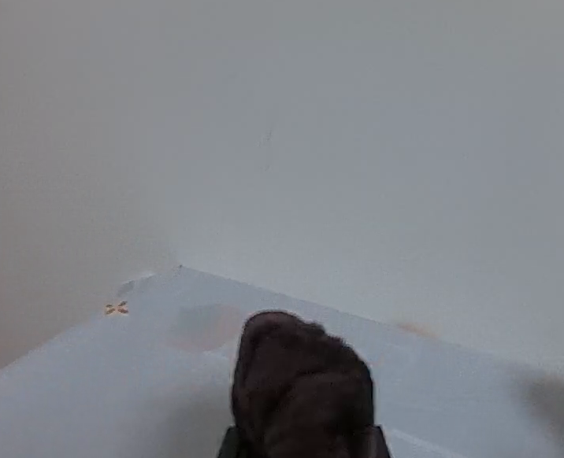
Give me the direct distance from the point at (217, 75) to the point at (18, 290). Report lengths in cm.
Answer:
43.0cm.
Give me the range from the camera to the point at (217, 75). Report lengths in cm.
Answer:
32.0cm.
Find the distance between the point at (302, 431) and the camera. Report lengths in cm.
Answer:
8.1cm.
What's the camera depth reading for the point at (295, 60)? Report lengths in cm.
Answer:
29.0cm.
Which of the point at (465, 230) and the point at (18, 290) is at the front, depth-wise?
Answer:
The point at (465, 230).
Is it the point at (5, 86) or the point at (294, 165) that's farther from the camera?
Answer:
The point at (5, 86).
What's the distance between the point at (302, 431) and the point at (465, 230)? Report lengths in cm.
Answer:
22.0cm.
